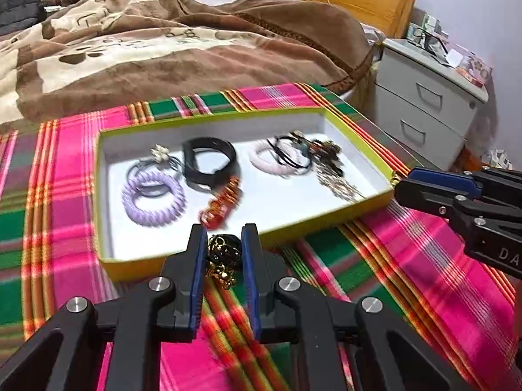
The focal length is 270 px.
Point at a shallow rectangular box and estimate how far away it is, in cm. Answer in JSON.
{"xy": [288, 208], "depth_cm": 24.2}
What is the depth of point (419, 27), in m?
0.831
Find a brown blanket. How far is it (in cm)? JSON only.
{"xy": [119, 47], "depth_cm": 69.4}
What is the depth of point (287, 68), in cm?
65.9
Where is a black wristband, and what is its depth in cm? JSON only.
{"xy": [215, 144], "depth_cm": 29.1}
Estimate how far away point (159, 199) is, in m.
0.236
